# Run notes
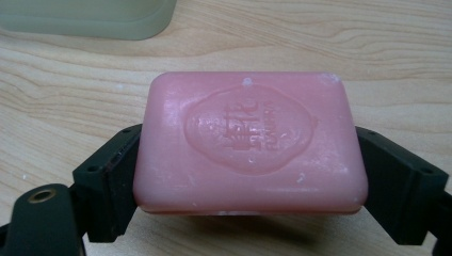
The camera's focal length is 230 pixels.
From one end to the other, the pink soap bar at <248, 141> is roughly 0.070 metres.
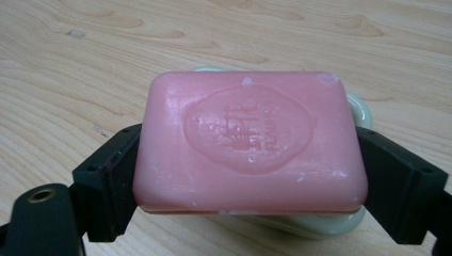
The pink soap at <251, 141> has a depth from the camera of 0.073 metres.
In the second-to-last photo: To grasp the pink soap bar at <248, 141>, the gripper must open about 0.047 metres.
